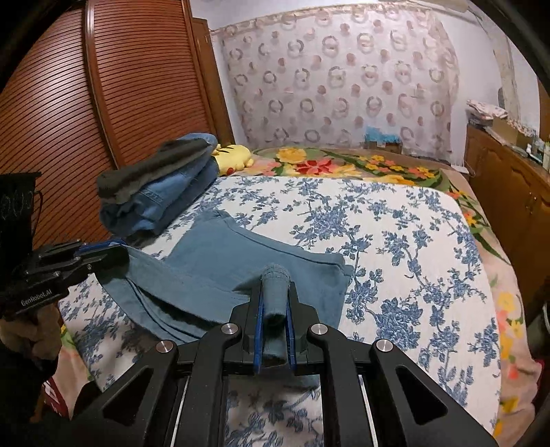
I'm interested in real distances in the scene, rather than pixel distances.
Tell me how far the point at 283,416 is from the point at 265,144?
2240 millimetres

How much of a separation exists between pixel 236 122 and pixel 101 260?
2.251 meters

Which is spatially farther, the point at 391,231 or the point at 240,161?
the point at 240,161

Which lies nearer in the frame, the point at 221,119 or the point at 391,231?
the point at 391,231

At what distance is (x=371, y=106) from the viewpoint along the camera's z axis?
143.9 centimetres

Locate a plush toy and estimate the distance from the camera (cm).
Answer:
[232, 156], 121.6 cm

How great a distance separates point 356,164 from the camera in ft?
3.528

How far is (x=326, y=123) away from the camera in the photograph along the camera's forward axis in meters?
1.706

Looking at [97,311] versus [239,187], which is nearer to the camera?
[97,311]

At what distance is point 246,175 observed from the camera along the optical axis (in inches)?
46.96

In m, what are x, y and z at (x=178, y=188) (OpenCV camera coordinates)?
(-0.181, -0.094, 0.376)

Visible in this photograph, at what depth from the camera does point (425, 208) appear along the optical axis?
286 millimetres

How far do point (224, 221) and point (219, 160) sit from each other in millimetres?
931

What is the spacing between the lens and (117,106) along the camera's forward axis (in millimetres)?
618

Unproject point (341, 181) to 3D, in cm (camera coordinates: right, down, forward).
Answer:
(13.5, -11.0, 39.5)

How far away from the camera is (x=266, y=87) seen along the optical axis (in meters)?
1.660

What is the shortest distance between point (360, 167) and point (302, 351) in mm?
1152

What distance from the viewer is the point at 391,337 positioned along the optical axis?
6.28 inches
